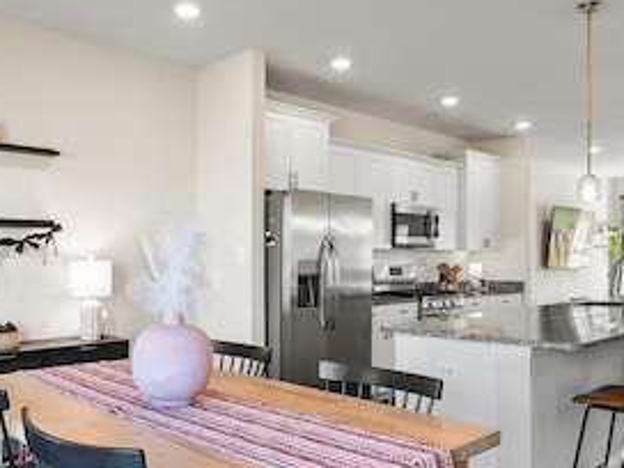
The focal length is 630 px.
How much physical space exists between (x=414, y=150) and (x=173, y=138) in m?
3.29

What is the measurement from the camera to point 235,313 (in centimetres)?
439

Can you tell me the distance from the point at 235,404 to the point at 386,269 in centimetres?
466

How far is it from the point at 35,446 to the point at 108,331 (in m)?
2.96

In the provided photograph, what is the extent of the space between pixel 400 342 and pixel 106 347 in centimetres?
180

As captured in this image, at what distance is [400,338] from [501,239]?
189 inches

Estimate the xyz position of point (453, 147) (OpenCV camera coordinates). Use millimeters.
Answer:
(1662, -1002, 7721)

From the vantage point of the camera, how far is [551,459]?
3064 mm

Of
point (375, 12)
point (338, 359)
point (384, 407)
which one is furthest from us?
point (338, 359)

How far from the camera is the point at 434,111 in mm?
6353

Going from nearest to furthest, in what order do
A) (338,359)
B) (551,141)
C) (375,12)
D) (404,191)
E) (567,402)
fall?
1. (567,402)
2. (375,12)
3. (338,359)
4. (404,191)
5. (551,141)

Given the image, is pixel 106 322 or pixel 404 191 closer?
pixel 106 322

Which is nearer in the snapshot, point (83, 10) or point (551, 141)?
point (83, 10)

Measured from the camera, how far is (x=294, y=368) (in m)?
4.46

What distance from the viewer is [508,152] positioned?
7765 mm

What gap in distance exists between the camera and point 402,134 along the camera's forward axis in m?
6.95

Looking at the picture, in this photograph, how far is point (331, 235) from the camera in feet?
15.8

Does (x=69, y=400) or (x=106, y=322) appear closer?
(x=69, y=400)

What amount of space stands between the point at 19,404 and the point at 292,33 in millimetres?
2933

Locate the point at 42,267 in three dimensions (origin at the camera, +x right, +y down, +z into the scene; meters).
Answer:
(-1.73, 0.22, 3.92)

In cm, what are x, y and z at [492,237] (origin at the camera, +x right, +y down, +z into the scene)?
(212, 7, 766)

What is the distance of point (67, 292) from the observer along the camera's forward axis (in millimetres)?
3995

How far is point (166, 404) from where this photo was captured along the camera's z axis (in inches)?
80.0
